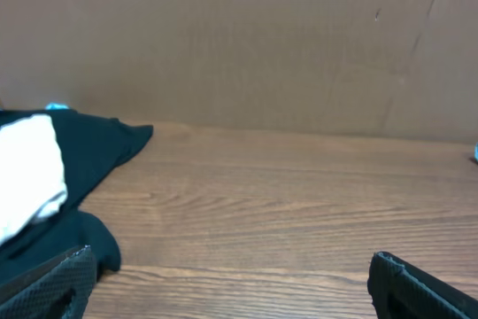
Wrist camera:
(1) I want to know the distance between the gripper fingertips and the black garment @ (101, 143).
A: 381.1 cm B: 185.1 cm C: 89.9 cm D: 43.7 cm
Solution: D
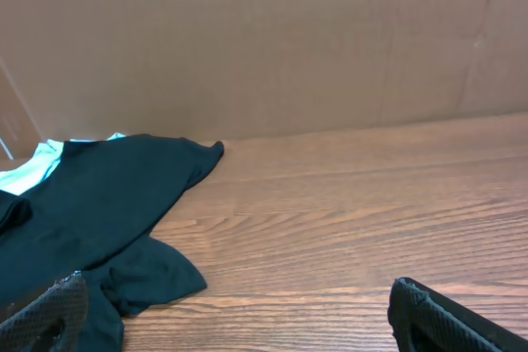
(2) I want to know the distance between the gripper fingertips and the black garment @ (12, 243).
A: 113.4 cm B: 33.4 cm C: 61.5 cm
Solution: B
